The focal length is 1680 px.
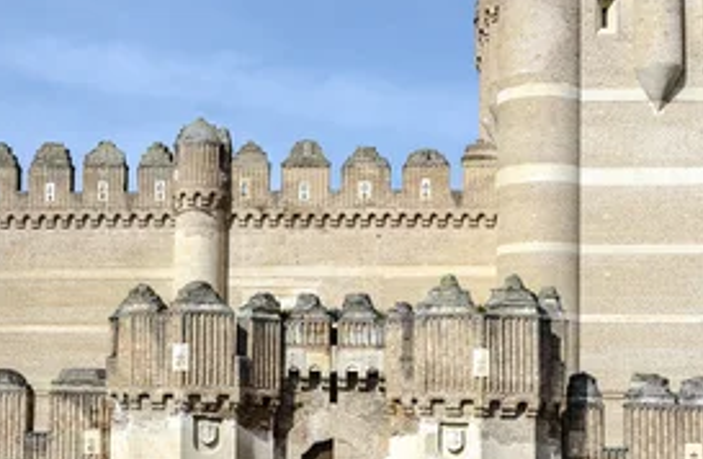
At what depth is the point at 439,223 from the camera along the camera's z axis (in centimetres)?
4120

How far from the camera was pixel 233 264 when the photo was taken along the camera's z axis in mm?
41665

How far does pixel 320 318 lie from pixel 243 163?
1373cm

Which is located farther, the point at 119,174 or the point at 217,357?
the point at 119,174

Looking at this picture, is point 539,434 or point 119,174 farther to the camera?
point 119,174

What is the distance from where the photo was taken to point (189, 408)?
27340mm

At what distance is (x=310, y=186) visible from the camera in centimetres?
4189

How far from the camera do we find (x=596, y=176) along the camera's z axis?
3975 centimetres

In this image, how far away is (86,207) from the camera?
42.1 metres

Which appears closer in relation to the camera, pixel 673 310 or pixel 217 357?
pixel 217 357

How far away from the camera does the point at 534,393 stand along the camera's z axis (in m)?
27.0

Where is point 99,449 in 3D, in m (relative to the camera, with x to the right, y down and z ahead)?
(-4.55, 3.97, 30.14)

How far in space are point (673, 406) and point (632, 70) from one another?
494 inches

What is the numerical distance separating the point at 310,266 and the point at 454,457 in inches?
592

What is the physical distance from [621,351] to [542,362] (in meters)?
12.1

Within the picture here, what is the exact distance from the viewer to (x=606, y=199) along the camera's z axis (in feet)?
130

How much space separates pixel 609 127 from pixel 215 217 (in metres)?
9.71

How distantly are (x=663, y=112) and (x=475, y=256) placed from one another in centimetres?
560

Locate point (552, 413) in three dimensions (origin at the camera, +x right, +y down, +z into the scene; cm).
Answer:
(330, 303, 2800)

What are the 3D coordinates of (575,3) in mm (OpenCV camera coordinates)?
(5303, -5349, 40228)

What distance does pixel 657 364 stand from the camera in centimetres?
3884
